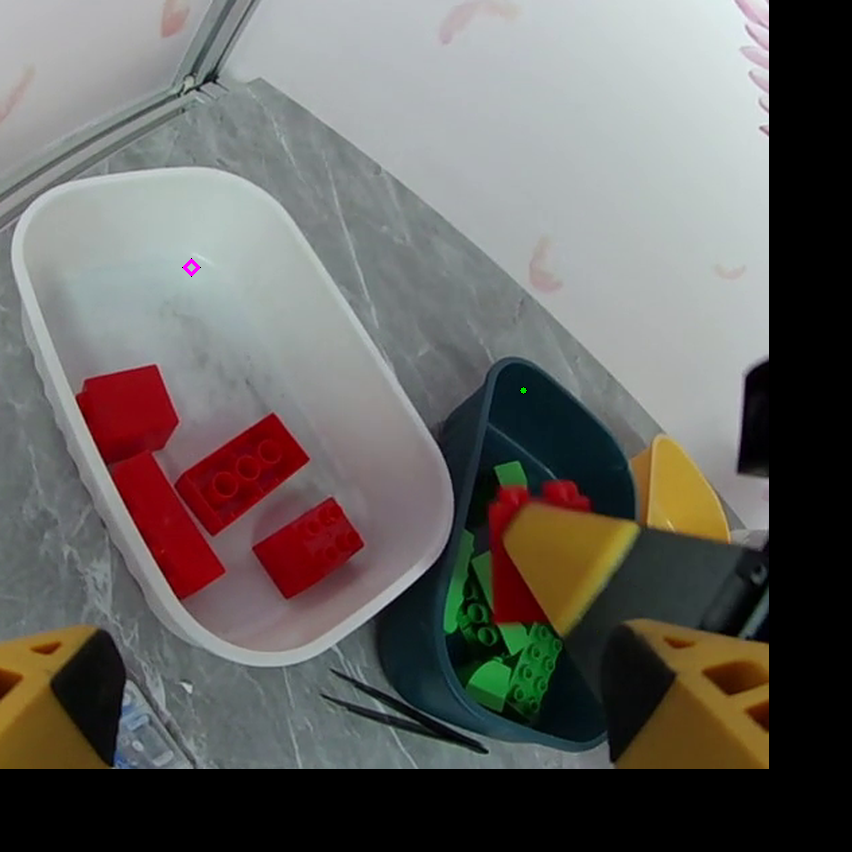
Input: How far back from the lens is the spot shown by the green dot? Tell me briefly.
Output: Somewhere near 39.4 cm.
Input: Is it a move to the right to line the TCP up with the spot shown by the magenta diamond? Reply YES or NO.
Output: NO
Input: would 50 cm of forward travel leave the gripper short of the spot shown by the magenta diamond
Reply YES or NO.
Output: NO
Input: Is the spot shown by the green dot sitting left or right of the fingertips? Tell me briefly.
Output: Right, as far as I can tell.
